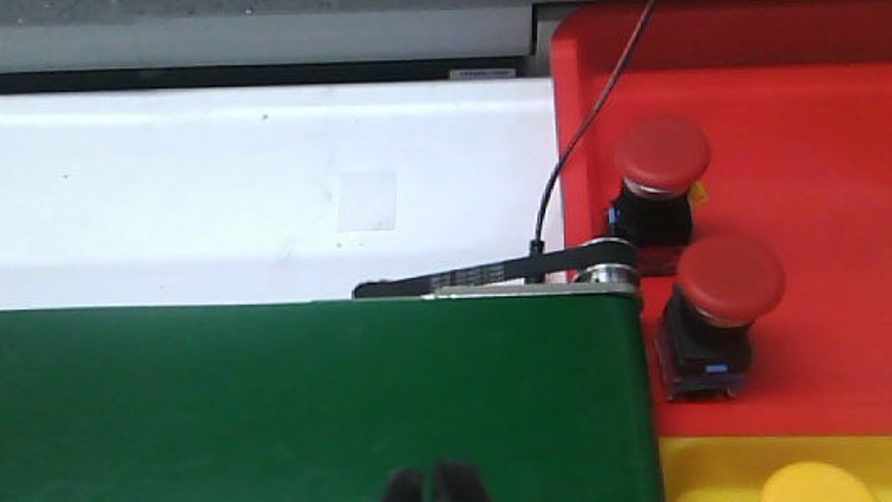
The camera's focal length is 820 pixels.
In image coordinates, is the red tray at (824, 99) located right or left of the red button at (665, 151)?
right
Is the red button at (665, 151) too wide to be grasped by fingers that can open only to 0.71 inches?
Yes
